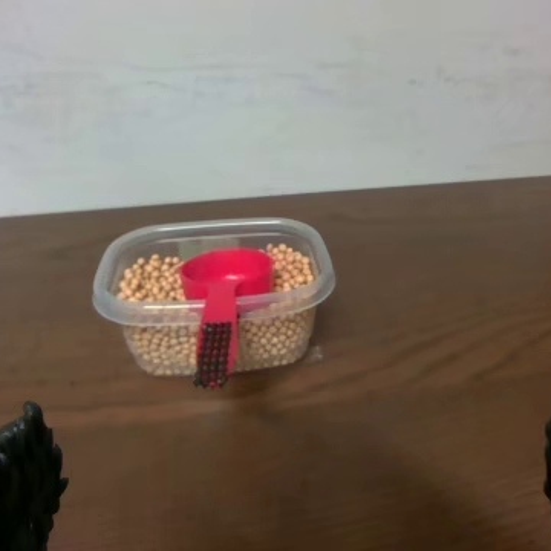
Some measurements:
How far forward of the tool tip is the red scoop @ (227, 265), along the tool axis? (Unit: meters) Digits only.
0.262
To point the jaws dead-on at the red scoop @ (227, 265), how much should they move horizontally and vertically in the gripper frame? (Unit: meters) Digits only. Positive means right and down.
-0.047, 0.075
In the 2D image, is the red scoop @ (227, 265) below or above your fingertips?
above
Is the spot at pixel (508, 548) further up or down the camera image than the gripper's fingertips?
down
